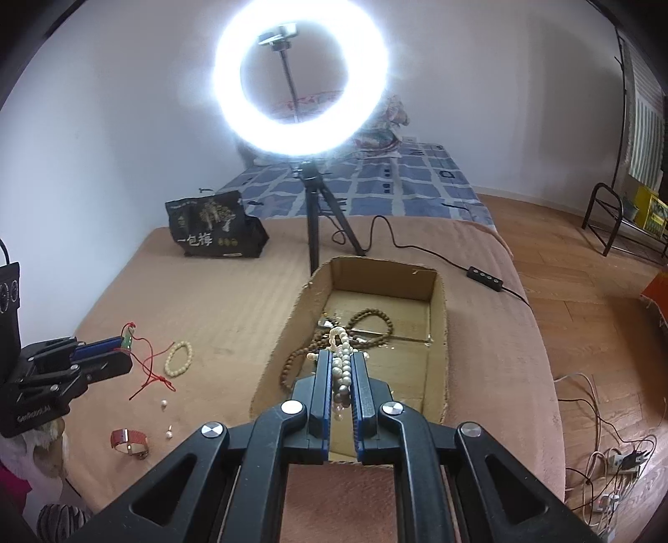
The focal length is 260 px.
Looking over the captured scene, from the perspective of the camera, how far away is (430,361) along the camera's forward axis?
286 mm

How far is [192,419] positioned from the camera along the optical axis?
0.266 metres

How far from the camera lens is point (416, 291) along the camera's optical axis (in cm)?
36.5

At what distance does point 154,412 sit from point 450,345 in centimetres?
43.1

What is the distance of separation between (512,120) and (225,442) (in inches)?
72.58

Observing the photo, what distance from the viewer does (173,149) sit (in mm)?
672

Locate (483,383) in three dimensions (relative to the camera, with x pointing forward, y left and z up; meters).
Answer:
(0.270, -0.185, -0.117)

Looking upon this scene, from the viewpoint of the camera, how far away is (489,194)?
1.424 metres

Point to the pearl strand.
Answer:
(342,367)

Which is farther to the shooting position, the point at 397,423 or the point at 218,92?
the point at 218,92

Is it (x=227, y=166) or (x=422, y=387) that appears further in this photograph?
(x=227, y=166)

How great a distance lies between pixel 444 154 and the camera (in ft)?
3.499

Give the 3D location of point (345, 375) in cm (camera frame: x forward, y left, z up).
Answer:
(11.5, -0.4, -4.0)

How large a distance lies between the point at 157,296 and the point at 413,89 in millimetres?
1578

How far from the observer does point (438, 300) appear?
0.319 metres

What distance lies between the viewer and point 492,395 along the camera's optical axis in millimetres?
256

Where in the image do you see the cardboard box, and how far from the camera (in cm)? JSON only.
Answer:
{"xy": [438, 347], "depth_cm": 27.2}

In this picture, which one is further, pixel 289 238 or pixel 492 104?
pixel 492 104

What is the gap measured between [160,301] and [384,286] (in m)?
0.439
